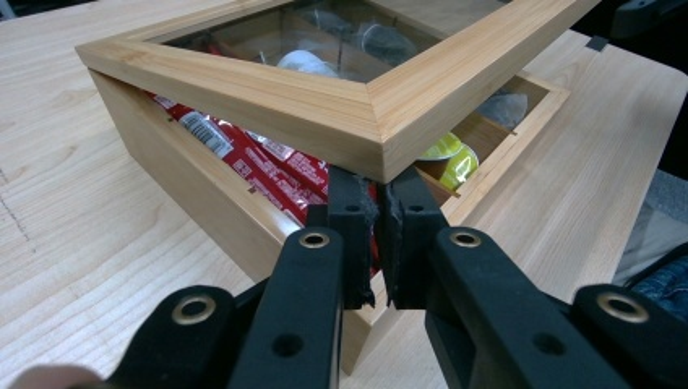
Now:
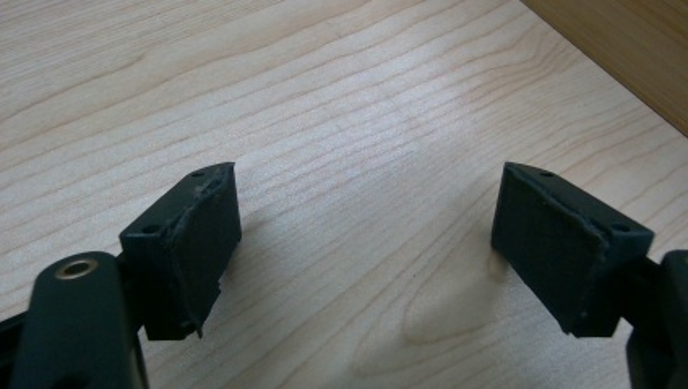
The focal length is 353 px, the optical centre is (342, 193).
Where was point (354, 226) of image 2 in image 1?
out of view
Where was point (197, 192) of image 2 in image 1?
on the gripper
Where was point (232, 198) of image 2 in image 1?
on the gripper
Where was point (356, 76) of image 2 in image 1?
[83, 329]
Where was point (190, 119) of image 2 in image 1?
out of view
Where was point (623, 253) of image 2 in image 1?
on the gripper
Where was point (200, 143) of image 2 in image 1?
out of view
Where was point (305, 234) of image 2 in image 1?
out of view
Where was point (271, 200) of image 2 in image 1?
out of view
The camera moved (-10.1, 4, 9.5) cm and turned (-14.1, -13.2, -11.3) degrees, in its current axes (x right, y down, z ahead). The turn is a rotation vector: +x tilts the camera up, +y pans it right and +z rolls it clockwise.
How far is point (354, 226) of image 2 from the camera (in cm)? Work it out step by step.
Same point in image 1: out of view, so can't triangulate
Depth by eye: about 10.2 cm
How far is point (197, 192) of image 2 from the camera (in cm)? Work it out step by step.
Same point in image 1: it moves with the camera, so can't triangulate
Depth by eye: about 7.4 cm
